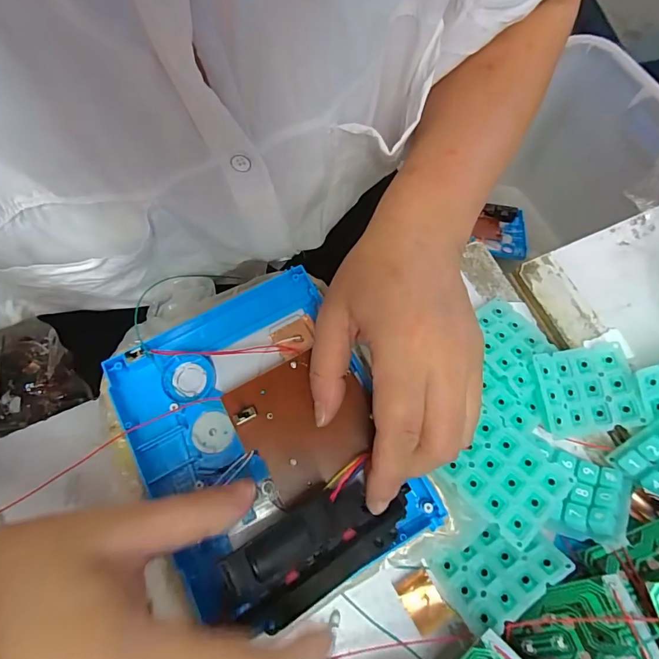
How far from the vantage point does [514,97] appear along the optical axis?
274mm

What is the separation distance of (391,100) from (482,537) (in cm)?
27.2

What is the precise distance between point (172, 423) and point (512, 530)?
195 mm

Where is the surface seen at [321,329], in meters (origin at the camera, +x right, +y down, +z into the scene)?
(-0.005, 0.000, 0.228)

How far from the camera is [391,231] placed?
229mm

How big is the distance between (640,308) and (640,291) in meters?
0.013

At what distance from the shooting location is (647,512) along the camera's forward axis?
0.245 meters

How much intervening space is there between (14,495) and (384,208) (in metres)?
0.288

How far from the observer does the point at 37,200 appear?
8.58 inches

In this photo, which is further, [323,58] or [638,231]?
[638,231]

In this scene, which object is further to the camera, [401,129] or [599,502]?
[401,129]

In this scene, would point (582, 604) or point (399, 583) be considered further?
point (399, 583)

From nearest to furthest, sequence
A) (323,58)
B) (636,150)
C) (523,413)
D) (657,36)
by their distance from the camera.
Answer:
(323,58) < (523,413) < (636,150) < (657,36)

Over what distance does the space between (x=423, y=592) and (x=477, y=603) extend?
33mm

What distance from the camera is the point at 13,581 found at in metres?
0.130

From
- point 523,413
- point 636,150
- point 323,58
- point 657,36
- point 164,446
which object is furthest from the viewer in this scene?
point 657,36

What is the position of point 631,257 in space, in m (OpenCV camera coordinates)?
(0.211, -0.051, 0.308)

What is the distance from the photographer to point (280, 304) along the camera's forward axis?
0.272 m

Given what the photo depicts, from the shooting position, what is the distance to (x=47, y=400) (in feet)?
2.784

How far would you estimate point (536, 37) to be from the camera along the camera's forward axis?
0.275m

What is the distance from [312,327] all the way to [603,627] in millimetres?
204

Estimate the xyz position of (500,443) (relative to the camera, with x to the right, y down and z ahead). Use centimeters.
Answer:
(10.0, 6.6, 25.9)

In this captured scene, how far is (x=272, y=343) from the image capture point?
0.870ft
